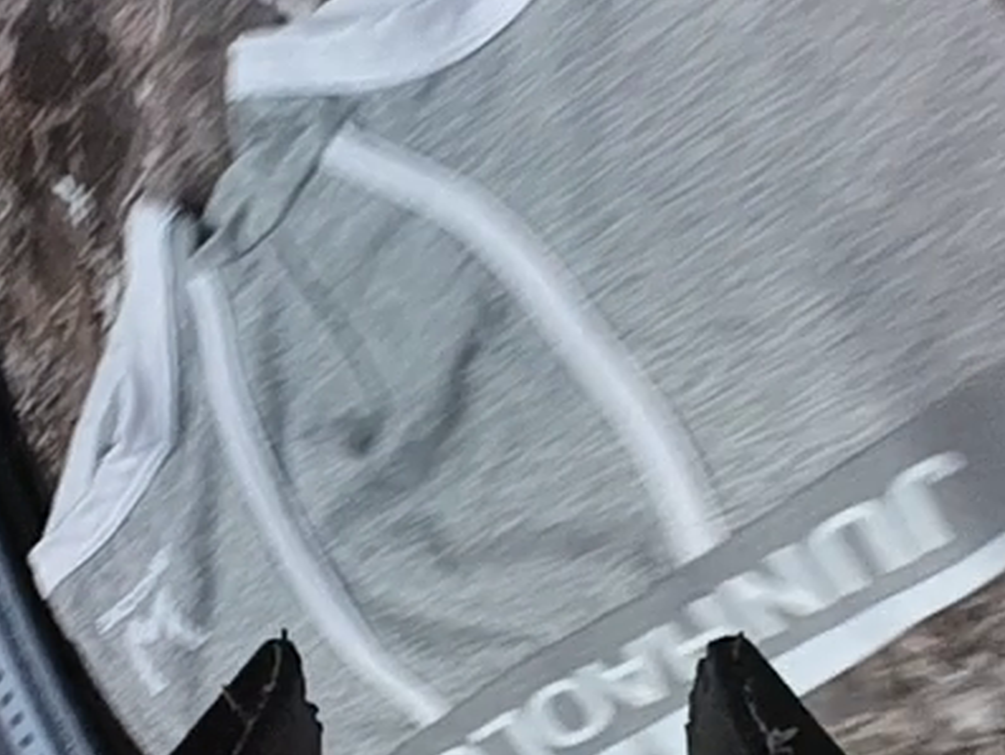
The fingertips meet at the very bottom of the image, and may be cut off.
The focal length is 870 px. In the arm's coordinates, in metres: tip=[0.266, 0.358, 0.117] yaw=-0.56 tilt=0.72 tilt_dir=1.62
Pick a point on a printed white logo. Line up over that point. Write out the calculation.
Printed white logo: at (148, 619)
Spot straight below the gripper: (707, 561)
Error right in the image ≈ -0.196 m
Error up in the image ≈ -0.045 m
Image right, in the arm's axes = (cos(yaw), sin(yaw)) = (cos(-0.56), sin(-0.56)) = (0.847, -0.531)
Image up, in the arm's axes = (-sin(yaw), cos(yaw)) = (0.531, 0.847)
Move = error right * image right + error up * image up = -0.196 * (0.847, -0.531) + (-0.045) * (0.531, 0.847) = (-0.190, 0.066) m
Target = tip + move = (0.266, 0.358) + (-0.190, 0.066) = (0.076, 0.424) m
Distance to move = sqrt((-0.190)^2 + 0.066^2) = 0.201 m
Lined up before the move (within 0.02 m)? 0.201 >= 0.02, so no
